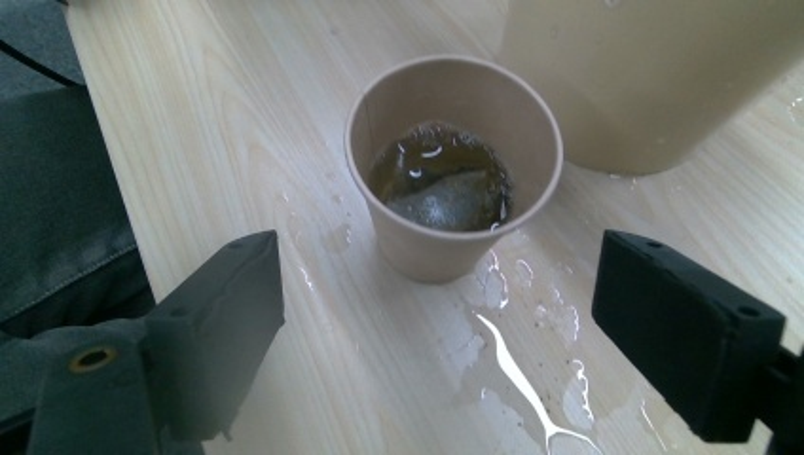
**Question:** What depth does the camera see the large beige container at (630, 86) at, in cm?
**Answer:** approx. 17.5 cm

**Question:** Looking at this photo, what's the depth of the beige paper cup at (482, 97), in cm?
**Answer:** approx. 16.4 cm

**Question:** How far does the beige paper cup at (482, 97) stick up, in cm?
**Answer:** approx. 8.0 cm

